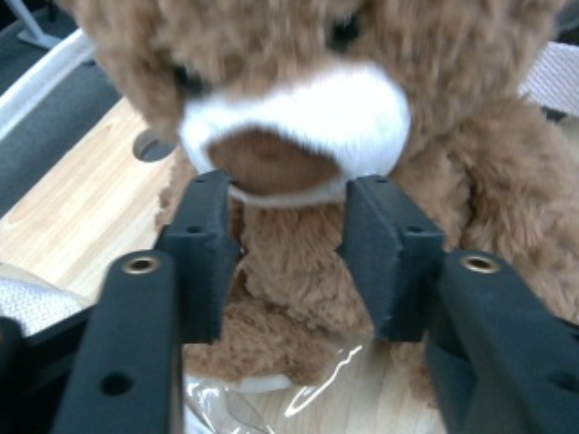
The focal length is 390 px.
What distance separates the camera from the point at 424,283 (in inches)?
3.28

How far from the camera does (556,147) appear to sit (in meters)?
0.176

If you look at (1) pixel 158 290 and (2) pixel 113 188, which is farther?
(2) pixel 113 188

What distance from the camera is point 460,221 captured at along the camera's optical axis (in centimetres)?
18.1

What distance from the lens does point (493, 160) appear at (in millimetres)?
173

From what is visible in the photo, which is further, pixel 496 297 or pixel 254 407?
pixel 254 407

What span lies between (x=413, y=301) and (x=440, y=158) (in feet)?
0.344

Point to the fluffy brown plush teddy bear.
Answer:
[306, 136]

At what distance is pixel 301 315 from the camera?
0.704 ft

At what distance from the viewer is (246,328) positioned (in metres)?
0.217

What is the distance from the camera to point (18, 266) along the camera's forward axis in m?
0.327

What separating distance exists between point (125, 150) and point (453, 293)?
38.3 centimetres

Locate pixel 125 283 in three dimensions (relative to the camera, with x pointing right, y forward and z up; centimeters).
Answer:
(-2.9, 6.8, -1.2)

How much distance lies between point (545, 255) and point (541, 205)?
0.070ft

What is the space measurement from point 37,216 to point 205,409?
248mm

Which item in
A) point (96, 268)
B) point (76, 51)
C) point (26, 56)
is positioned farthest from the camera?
point (26, 56)

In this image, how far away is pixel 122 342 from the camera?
0.055 m

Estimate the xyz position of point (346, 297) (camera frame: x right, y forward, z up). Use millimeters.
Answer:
(28, 197, -40)
